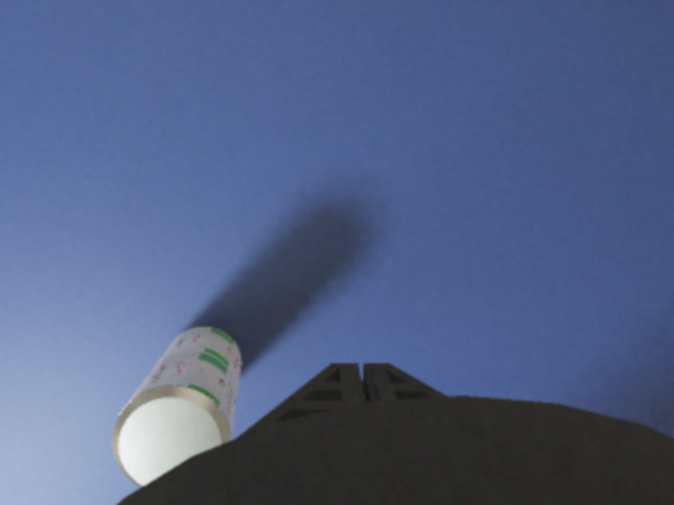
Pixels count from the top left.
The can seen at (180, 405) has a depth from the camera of 205 millimeters.
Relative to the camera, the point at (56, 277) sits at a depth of 318 millimeters.
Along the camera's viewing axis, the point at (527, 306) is 374 millimeters out.
